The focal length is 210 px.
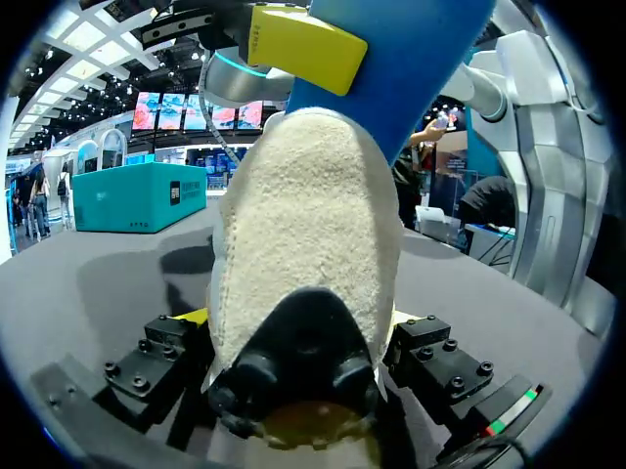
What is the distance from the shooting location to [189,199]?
50.1cm

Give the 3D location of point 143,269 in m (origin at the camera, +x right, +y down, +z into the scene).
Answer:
(-0.199, 0.043, 0.192)

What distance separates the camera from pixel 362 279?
0.183 feet

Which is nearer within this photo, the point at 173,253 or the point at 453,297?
the point at 453,297

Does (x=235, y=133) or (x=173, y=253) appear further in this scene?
(x=235, y=133)

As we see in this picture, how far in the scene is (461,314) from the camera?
14.7 centimetres

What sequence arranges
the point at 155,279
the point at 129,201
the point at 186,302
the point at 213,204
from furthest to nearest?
the point at 213,204 > the point at 129,201 > the point at 155,279 > the point at 186,302

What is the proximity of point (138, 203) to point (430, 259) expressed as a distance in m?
0.543

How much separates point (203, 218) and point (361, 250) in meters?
0.515

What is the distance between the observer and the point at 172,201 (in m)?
0.398

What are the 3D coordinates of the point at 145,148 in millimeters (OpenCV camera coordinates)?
(-4794, -2562, 4354)

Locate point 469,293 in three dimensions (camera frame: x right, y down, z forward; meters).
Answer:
(0.193, 0.071, 0.183)

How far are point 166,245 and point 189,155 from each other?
586.0 cm

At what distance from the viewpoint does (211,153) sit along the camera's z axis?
4.959m

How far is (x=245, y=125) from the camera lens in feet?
16.175

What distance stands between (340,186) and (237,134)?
236.18 inches

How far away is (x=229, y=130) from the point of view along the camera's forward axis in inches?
194.15

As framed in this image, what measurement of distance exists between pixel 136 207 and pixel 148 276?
0.730 ft

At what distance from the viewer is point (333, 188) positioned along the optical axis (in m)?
0.058

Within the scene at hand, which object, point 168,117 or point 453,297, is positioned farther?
point 168,117

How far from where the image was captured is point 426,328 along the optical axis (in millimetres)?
65

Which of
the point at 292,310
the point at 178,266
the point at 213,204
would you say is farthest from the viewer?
the point at 213,204

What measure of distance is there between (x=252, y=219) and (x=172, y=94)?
7044 millimetres
